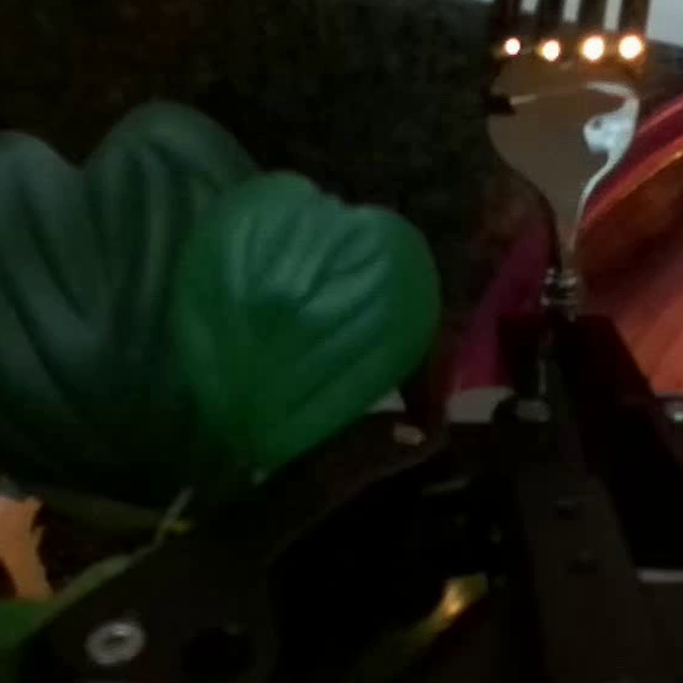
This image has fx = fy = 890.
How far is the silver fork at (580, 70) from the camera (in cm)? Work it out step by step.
Real span ≈ 2.5 cm
Edge pixels: (498, 58), (638, 80)
Span in the image = √((638 − 498)² + (80 − 58)²) = 142 px
Distance from the camera = focal length × real span / span in the image = 890 × 2.5 / 142 = 15.7 cm
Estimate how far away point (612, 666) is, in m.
0.072
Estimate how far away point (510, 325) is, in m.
0.160
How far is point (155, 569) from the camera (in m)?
0.094
